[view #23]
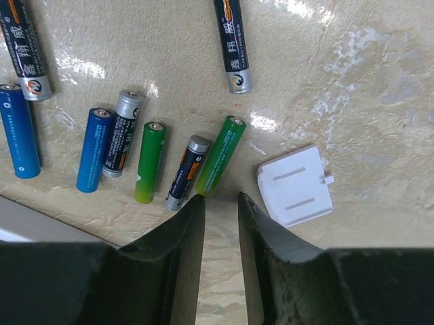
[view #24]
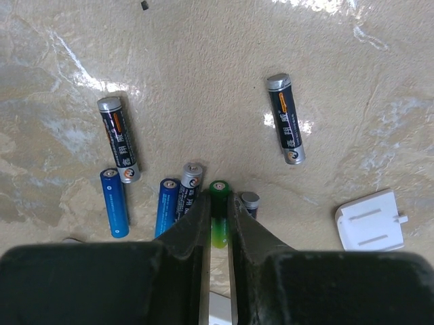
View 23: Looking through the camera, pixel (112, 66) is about 4 inches away.
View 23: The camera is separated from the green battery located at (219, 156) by 5 inches.
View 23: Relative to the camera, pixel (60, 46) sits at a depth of 4 inches.
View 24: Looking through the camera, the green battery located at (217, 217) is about 6 inches away.
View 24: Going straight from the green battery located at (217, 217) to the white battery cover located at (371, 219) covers 4 inches.
